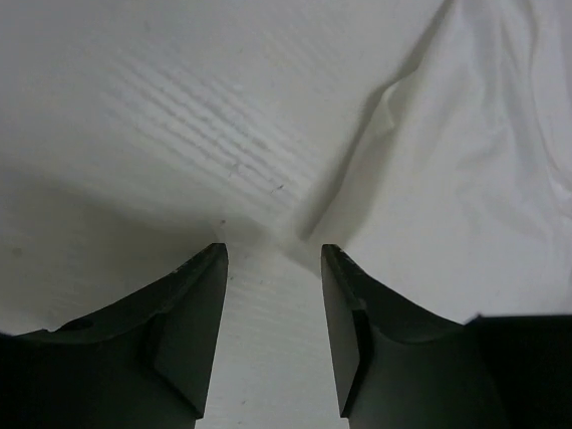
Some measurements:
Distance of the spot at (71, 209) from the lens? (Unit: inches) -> 4.8 in.
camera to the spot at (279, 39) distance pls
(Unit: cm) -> 14.7 cm.
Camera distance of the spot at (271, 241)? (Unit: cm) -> 16.7 cm.
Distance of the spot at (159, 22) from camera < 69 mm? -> No.
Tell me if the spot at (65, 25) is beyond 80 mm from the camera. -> Yes.
